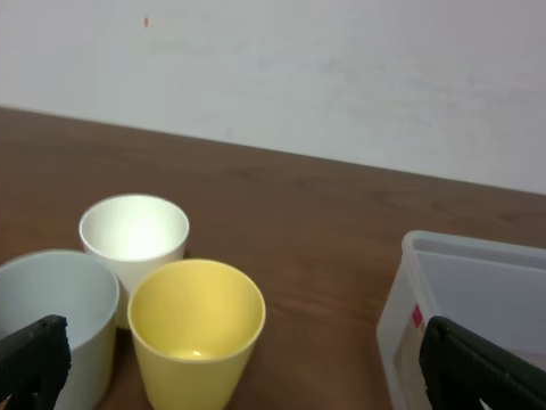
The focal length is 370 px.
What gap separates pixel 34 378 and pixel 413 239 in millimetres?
268

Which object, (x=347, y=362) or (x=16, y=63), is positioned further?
(x=16, y=63)

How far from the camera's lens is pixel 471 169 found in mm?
609

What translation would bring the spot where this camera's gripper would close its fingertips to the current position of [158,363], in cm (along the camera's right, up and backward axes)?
(-4.9, -4.7, -8.8)

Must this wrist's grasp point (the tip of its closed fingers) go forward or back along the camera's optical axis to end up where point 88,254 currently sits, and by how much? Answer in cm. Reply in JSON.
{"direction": "forward", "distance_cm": 12.3}

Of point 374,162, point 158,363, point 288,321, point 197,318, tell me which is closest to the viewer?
point 158,363

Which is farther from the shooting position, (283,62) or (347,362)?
(283,62)

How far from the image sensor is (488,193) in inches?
23.72

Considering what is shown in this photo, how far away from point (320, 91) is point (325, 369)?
15.43 inches

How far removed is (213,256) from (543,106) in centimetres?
51.7

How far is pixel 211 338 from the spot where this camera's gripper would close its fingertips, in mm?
180

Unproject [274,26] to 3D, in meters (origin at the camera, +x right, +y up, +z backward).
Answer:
(0.001, 0.241, -0.500)

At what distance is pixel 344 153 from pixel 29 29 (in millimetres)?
507

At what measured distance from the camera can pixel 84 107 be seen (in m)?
0.57

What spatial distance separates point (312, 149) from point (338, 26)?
0.18 metres

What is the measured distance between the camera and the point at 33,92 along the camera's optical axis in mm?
555

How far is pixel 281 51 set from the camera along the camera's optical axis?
517 millimetres

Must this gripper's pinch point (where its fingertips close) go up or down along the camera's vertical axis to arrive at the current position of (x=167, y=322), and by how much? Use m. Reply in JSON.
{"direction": "down", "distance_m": 0.046}

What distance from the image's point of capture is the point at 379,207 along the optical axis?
507mm

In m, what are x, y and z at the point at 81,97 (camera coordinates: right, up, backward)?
(-0.303, 0.170, -0.557)

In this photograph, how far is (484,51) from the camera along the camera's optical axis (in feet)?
1.70

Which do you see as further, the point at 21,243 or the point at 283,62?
the point at 283,62

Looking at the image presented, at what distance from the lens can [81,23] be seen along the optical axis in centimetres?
49.9

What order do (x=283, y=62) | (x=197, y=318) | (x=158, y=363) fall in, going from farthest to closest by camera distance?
(x=283, y=62) > (x=197, y=318) > (x=158, y=363)

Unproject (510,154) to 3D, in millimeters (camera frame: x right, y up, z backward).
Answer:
(360, 77, -594)

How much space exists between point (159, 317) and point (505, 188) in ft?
1.98

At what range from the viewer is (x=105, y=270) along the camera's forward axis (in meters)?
0.21
